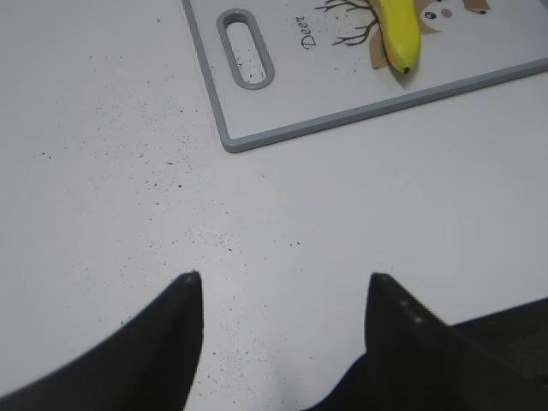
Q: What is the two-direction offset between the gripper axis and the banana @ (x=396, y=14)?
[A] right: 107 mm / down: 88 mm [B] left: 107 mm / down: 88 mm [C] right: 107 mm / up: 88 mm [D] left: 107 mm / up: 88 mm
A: C
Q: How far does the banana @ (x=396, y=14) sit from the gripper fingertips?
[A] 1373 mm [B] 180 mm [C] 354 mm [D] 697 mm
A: C
